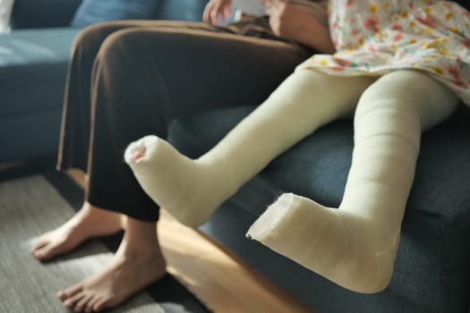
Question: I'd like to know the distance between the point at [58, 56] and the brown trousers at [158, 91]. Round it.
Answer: 78 cm

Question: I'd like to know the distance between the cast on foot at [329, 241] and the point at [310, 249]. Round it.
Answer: 3 cm

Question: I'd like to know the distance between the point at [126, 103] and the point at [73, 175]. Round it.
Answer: 79 cm

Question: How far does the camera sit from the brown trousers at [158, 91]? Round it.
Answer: 156 cm

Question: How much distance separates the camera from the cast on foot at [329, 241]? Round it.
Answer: 111 cm

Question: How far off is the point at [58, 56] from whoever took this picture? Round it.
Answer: 223 cm

